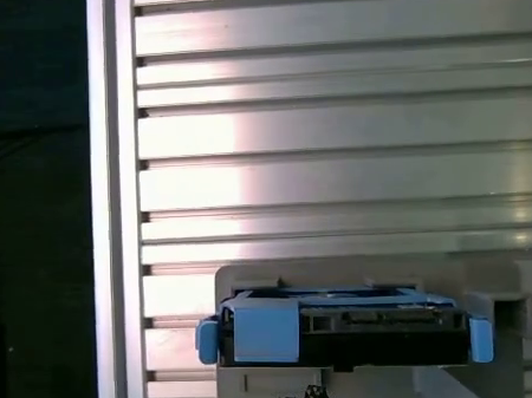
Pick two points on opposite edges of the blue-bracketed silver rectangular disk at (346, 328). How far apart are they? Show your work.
True size ≈ 11.3 cm
Opposite edges: (196, 327), (492, 330)
Size in the image = √((492 - 196)² + (330 - 327)²) = 296 px
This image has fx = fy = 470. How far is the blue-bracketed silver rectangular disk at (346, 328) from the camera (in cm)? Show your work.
Depth = focal length × true size / size in the image = 470 × 11.3 / 296 = 17.9 cm
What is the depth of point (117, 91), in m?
0.360
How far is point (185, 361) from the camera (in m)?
0.348
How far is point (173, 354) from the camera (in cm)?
34.9
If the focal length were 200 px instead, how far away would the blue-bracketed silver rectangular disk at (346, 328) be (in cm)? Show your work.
Depth = focal length × true size / size in the image = 200 × 11.3 / 296 = 7.6 cm
